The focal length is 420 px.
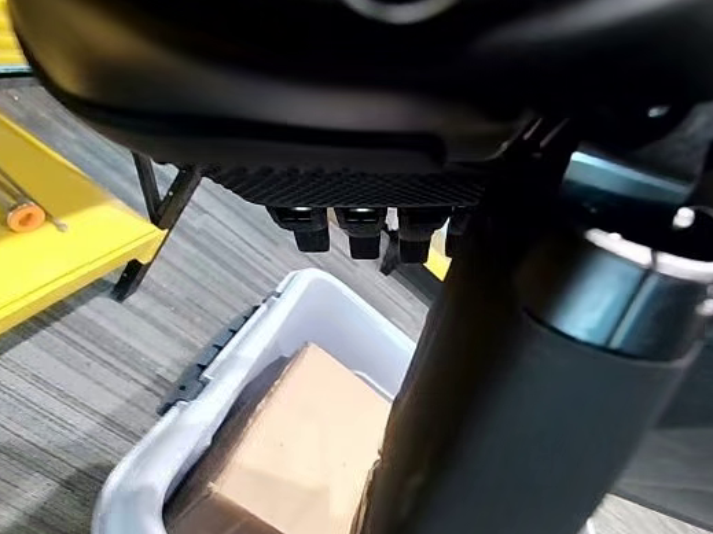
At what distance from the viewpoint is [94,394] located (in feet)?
2.262

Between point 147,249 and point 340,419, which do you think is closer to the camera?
point 340,419

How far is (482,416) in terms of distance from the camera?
0.061 metres

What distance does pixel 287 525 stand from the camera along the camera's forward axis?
0.362 metres

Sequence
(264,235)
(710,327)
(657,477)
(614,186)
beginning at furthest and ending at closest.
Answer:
(264,235) → (657,477) → (710,327) → (614,186)

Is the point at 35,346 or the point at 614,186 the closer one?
the point at 614,186

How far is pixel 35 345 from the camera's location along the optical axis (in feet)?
2.260

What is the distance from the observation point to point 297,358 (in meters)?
0.486

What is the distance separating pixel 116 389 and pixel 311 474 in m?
0.463

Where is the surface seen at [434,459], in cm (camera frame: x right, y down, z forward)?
(1.3, 3.3, 6.8)

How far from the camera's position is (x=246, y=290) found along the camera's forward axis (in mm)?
1045

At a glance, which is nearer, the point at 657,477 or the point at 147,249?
the point at 657,477

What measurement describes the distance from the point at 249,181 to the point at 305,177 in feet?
0.039

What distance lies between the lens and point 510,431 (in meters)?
0.060

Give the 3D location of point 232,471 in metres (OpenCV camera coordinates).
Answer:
(-0.107, 0.179, 0.366)

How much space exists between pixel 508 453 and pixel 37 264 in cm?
67.5

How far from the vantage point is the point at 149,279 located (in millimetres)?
893

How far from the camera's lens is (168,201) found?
791 mm

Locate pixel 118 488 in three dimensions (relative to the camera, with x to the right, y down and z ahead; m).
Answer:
(-0.133, 0.125, 0.243)

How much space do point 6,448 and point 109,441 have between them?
120 mm

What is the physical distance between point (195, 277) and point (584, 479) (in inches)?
39.13

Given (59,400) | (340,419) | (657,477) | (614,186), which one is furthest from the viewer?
(59,400)

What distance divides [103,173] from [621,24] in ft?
3.561
